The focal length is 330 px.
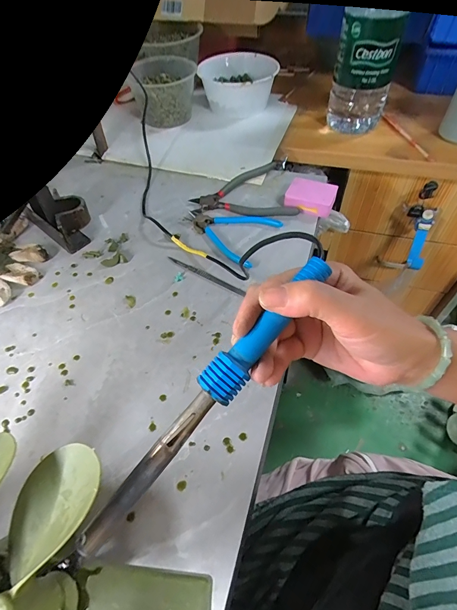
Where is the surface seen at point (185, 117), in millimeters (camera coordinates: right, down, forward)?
(-94, -408, 725)

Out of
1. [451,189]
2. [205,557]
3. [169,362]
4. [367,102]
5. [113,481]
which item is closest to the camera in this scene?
[205,557]

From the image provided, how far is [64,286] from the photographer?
477 mm

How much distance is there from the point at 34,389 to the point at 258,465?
26.6 cm

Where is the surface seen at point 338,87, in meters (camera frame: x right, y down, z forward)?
(0.220, -0.433, 0.662)

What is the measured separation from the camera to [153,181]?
624mm

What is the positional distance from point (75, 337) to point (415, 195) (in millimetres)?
694

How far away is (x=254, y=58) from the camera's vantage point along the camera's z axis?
2.585 feet

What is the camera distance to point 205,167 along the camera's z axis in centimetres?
64.6

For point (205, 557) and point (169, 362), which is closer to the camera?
point (205, 557)

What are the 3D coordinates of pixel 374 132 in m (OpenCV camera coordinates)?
(0.313, -0.369, 0.713)

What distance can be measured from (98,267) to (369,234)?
1.992 feet

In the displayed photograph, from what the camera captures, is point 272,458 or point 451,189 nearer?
point 451,189

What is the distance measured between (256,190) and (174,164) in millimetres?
182

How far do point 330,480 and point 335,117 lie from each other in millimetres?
685

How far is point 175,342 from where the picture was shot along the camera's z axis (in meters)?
0.408

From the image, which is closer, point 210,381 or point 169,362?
point 210,381

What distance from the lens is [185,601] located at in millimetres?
194

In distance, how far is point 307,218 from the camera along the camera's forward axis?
0.538m

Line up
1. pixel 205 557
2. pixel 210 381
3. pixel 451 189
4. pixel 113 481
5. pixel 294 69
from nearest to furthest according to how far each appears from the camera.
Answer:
pixel 210 381 < pixel 205 557 < pixel 113 481 < pixel 451 189 < pixel 294 69

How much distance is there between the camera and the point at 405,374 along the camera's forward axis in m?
0.236

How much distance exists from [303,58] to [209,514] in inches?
46.87

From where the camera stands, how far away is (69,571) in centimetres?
20.4
